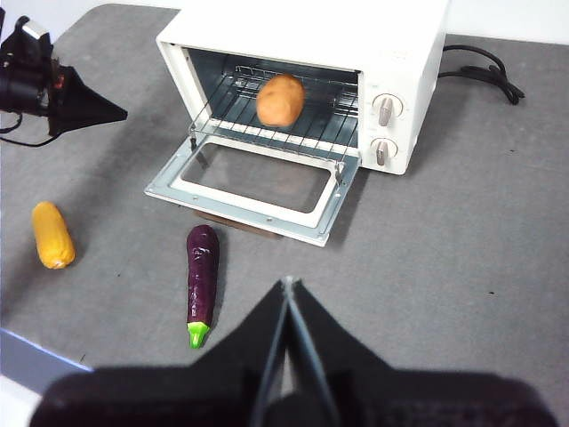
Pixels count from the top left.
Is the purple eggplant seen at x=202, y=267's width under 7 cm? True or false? true
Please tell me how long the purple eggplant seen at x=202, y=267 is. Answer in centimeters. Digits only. 16.2
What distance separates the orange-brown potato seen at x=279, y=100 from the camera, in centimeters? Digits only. 55.6
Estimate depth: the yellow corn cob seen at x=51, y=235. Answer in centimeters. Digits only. 59.5
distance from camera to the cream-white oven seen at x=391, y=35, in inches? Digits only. 19.4
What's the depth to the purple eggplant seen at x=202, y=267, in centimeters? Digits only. 53.8
